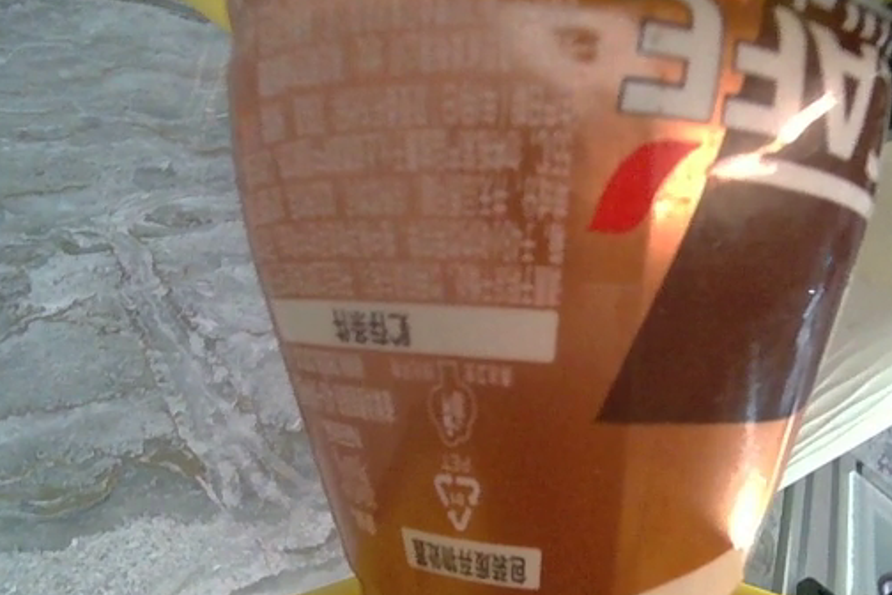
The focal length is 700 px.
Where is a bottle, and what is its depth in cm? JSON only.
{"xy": [554, 372], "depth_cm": 5.3}
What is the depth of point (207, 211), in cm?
45.6
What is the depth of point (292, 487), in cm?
36.2
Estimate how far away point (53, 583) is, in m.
0.279
